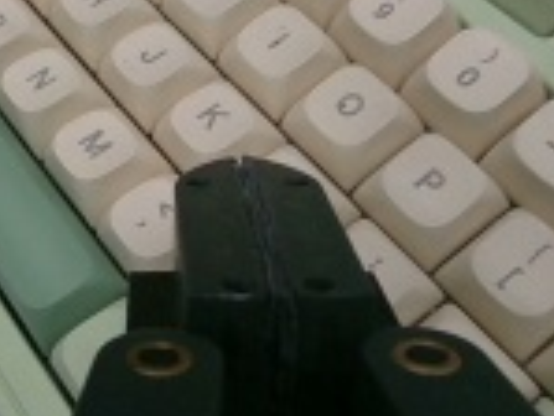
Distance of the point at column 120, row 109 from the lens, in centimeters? 14.8 cm or so.
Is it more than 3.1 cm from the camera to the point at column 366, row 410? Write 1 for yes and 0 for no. 1
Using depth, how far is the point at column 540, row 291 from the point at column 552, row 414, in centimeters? ~1.7 cm
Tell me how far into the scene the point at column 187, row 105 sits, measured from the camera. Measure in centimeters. 14.2 cm or so.
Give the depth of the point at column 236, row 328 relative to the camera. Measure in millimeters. It's about 75 mm away.
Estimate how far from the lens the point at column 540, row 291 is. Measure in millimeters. 124 mm.
